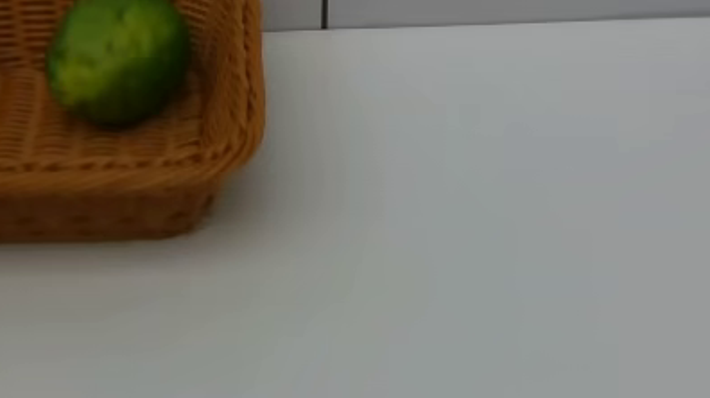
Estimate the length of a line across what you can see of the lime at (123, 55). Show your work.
Actual span ≈ 6.9 cm
Endpoints: (62, 25), (181, 84)
Span in pixels = sqrt((181 - 62)^2 + (84 - 25)^2) = 133 px
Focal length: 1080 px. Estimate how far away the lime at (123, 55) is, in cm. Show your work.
Distance from the camera = focal length * actual span / span in pixels = 1080 * 6.9 / 133 = 56.0 cm
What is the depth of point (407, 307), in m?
0.519
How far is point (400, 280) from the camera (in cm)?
53.2
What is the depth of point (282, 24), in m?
0.688
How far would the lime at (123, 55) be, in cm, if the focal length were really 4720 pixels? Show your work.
Distance from the camera = focal length * actual span / span in pixels = 4720 * 6.9 / 133 = 244.9 cm
